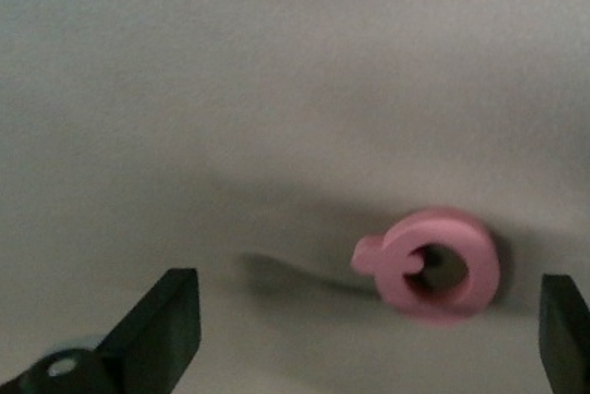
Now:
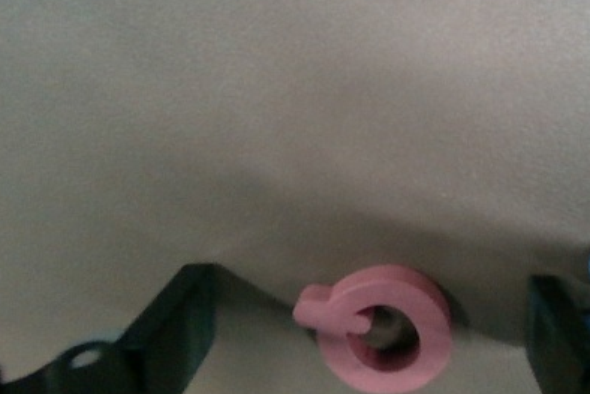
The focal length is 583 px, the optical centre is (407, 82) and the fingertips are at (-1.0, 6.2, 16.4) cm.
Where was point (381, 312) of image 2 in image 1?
[431, 250]
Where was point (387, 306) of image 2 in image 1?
[436, 243]
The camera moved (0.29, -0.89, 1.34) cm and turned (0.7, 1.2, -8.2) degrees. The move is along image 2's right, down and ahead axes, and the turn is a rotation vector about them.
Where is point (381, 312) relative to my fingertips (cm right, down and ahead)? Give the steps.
Match in image 1: (431, 250)
Lens distortion: small
Corrected for the turn = (431, 250) rotated by (-0.7, -1.2, 8.2) degrees = (394, 259)
Disparity in y = 259 - 312 = -53 px
Pixels from centre = 259 - 82 = 177 px
Depth = (focal length * move down - pixels from centre * move ahead) / disparity = (583 * (-0.89) - 177 * 1.34) / (-53) = (-518.87 - 237.18) / (-53) = -756.05 / (-53) = 14.3 cm
Right of the camera = (x - centre x) * depth / focal length = (381 - 407) * 14.3 / 583 = -0.6 cm
Down from the camera = (y - centre y) * depth / focal length = (312 - 82) * 14.3 / 583 = 5.6 cm
From the fingertips = (right, down, depth) - fingertips = (-0.6, 5.6, 14.3) - (-1.0, 6.2, 16.4) = (0.4, -0.6, -2.1) cm
Between the fingers? yes
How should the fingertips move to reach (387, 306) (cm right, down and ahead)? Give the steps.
Match in image 1: (436, 243)
Lens distortion: small
Corrected for the turn = (436, 243) rotated by (-0.7, -1.2, 8.2) degrees = (400, 252)
Disparity in y = 252 - 306 = -54 px
Pixels from centre = 252 - 82 = 170 px
Depth = (focal length * move down - pixels from centre * move ahead) / disparity = (583 * (-0.89) - 170 * 1.34) / (-54) = (-518.87 - 227.8) / (-54) = -746.67 / (-54) = 13.8 cm
Right of the camera = (x - centre x) * depth / focal length = (387 - 407) * 13.8 / 583 = -0.5 cm
Down from the camera = (y - centre y) * depth / focal length = (306 - 82) * 13.8 / 583 = 5.3 cm
From the fingertips = (right, down, depth) - fingertips = (-0.5, 5.3, 13.8) - (-1.0, 6.2, 16.4) = (0.5, -0.9, -2.6) cm
Between the fingers? maybe
